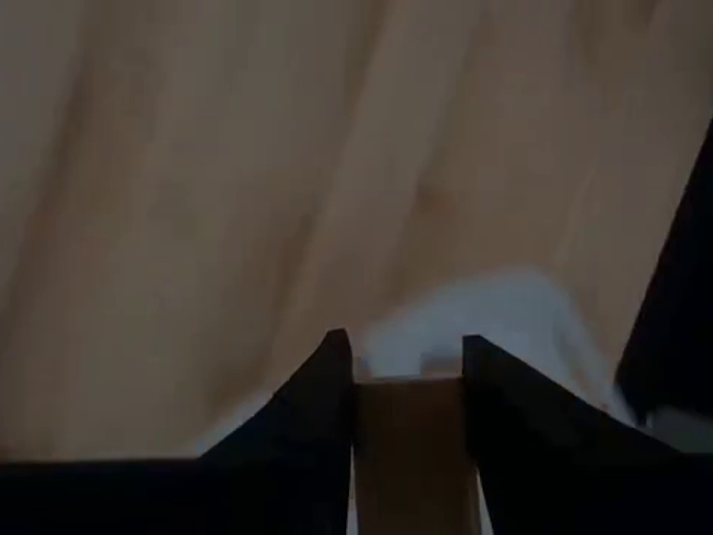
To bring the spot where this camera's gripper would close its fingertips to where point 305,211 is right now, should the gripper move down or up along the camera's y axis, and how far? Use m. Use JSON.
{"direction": "up", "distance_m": 0.050}

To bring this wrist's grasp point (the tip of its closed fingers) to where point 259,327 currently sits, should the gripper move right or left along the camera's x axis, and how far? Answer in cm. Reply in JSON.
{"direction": "left", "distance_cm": 6.5}

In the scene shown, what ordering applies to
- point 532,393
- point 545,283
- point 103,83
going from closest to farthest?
point 532,393, point 103,83, point 545,283

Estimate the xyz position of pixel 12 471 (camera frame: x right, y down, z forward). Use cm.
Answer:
(-2.6, 1.5, 3.6)

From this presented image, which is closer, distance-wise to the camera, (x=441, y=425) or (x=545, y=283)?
(x=441, y=425)

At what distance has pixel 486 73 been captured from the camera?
0.26m

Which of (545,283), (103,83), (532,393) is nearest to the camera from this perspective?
(532,393)

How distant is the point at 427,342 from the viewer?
0.897ft

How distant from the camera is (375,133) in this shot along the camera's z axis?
26.1 cm

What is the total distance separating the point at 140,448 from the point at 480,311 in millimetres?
204

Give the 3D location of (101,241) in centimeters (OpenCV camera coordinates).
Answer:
(-13.3, -1.4, 25.2)

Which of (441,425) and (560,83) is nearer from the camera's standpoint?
(441,425)

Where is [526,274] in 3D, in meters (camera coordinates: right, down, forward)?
(0.098, 0.004, 0.276)

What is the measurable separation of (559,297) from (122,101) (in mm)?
261

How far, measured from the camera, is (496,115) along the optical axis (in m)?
0.27

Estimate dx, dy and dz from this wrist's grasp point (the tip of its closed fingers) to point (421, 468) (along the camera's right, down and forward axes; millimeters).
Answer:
(0, 18, -19)

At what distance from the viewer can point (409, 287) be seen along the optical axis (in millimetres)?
269

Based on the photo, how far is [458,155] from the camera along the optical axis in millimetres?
266

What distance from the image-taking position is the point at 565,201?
0.27 m

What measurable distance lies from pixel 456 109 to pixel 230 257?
0.15m

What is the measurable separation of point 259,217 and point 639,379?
24.6 cm

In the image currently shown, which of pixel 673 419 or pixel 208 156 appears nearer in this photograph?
pixel 208 156

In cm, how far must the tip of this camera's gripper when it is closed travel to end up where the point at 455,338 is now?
17.3

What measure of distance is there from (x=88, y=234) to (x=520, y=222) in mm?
234

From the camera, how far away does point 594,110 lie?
27.2 centimetres

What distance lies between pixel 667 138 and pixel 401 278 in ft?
0.58

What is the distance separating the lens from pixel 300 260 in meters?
0.26
